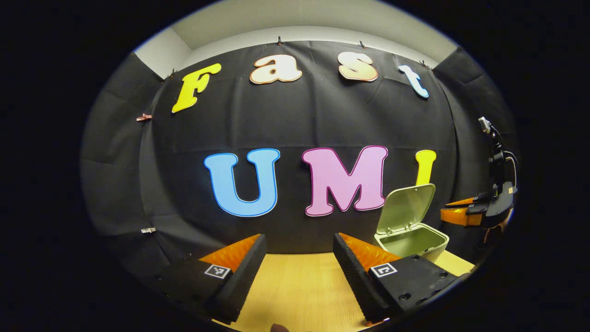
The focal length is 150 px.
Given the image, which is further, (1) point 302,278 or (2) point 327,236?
(2) point 327,236

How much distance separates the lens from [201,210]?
0.566m

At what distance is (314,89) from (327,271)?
0.902 m

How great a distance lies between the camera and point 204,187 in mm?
548

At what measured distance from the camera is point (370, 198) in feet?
1.846

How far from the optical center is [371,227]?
583 mm

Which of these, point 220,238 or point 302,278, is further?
point 220,238

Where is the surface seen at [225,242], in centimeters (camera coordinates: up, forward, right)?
(-42.6, 61.2, -37.3)

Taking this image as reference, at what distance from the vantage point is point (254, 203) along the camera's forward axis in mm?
555

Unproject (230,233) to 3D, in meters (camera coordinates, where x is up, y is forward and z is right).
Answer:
(-0.344, 0.596, -0.319)

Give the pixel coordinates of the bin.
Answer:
(415, 244)

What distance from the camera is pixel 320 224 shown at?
0.585 m

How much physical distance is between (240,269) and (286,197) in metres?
0.502

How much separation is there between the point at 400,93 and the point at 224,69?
92.5 cm

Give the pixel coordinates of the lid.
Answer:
[405, 207]

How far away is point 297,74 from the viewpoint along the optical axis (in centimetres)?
54.3

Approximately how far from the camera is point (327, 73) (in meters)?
0.536

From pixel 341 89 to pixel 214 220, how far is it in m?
0.888
